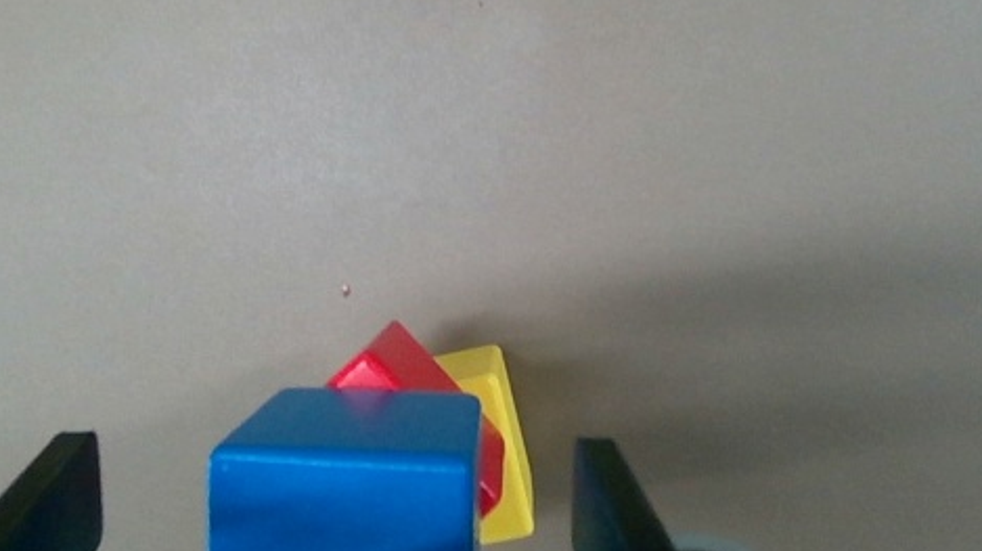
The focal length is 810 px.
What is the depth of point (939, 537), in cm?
26.8
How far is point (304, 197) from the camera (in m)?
0.297
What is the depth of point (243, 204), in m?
0.300
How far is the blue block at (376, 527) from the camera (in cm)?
14.4
